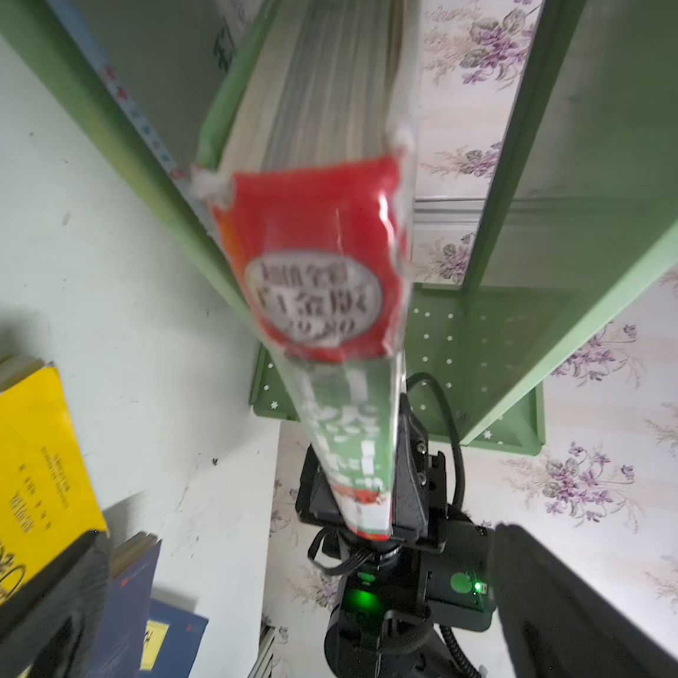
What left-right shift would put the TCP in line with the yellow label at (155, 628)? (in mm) I'd say 126 millimetres left.
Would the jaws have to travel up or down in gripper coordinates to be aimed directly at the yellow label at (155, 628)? You'd move down.
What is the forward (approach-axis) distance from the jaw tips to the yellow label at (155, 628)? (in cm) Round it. About 13 centimetres.
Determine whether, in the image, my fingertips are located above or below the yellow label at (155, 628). In the image, the fingertips are above the yellow label at (155, 628).
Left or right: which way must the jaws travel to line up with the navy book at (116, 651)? Confirmed: left.
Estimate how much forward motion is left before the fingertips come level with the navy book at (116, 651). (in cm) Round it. 9 centimetres.
